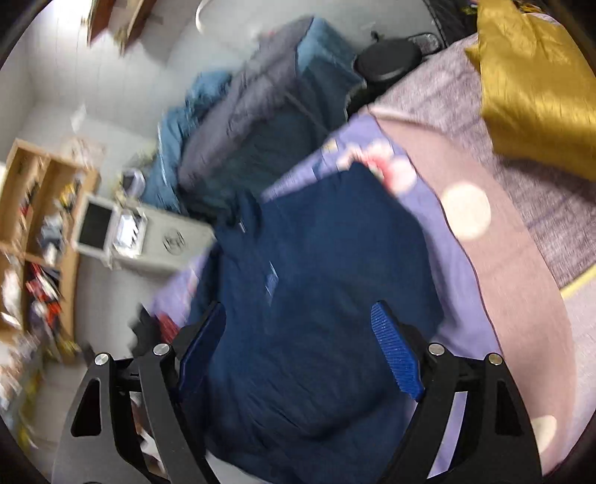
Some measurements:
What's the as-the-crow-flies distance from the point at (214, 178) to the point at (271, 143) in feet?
1.7ft
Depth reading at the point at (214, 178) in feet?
3.9ft
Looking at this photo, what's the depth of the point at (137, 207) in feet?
3.7ft
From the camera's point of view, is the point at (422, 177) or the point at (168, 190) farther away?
the point at (168, 190)
